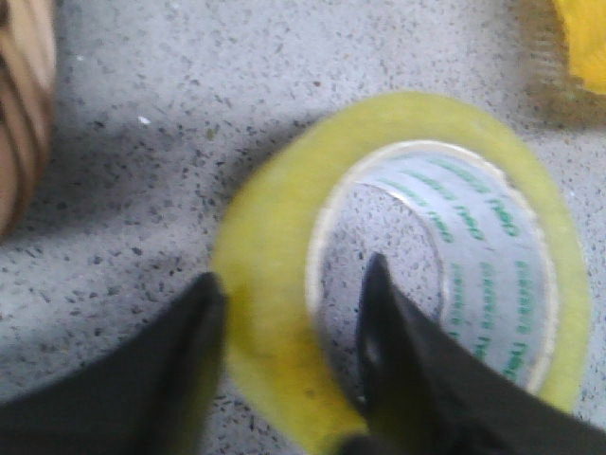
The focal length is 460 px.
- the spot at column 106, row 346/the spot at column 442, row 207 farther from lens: the spot at column 442, row 207
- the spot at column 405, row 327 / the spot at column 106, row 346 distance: 8.9 centimetres
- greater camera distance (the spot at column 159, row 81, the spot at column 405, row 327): the spot at column 159, row 81
